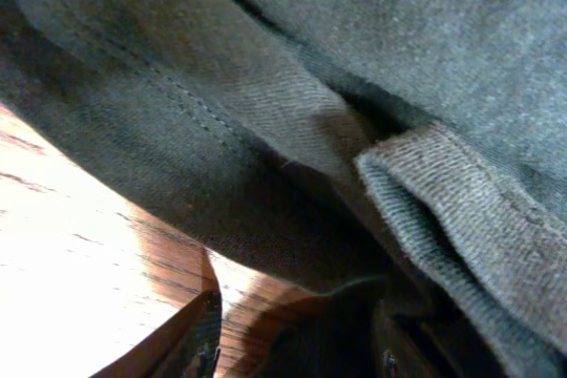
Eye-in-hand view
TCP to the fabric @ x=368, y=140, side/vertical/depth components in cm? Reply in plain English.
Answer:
It's 1.4 cm to the right, 5.3 cm up and 0.9 cm back.
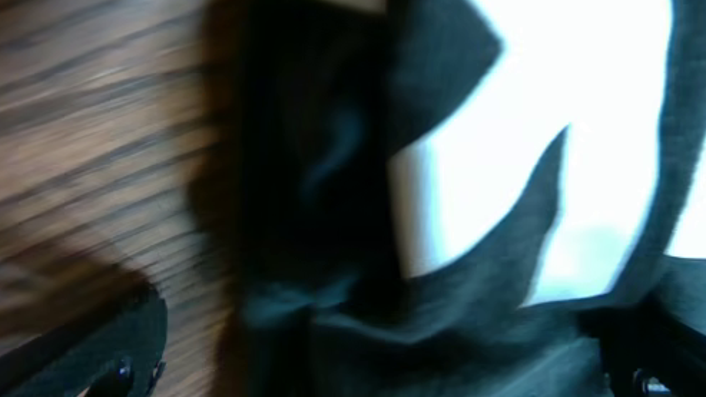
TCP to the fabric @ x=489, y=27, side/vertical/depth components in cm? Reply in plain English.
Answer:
It's 1.4 cm to the right, 6.0 cm up and 0.9 cm back.
